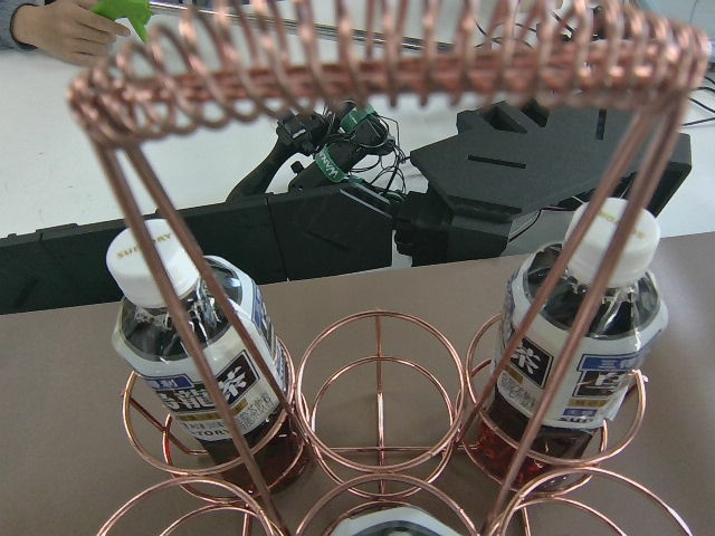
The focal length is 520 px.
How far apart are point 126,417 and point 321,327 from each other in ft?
0.598

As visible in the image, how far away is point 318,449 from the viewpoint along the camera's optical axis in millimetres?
296

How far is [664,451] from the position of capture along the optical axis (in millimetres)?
347

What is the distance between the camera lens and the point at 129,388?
0.868ft

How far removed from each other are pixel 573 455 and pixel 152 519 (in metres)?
0.263

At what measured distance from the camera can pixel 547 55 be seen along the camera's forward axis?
77 mm

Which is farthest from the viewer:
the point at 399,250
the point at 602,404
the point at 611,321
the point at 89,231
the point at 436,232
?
the point at 399,250

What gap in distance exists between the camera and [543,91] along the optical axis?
78 millimetres

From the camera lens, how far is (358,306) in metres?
0.425

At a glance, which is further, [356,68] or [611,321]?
[611,321]

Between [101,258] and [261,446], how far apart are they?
0.901 feet

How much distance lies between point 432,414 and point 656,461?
0.489ft

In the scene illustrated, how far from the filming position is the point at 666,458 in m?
0.344

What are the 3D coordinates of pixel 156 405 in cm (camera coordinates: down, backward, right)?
(9.9, -38.1, -14.7)

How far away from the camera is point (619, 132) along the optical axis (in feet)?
1.618

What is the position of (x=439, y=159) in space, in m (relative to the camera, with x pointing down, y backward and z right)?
(-0.106, -0.490, 0.077)

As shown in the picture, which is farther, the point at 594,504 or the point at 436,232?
the point at 436,232

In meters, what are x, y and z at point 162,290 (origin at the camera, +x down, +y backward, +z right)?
(0.005, -0.118, -0.044)

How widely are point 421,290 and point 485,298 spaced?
0.052 m

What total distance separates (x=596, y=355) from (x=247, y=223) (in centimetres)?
31.4

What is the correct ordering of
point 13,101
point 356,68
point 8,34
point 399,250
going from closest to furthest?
1. point 356,68
2. point 399,250
3. point 13,101
4. point 8,34

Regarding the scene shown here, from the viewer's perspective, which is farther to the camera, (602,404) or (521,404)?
(521,404)

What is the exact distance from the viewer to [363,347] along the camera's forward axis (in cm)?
40.3
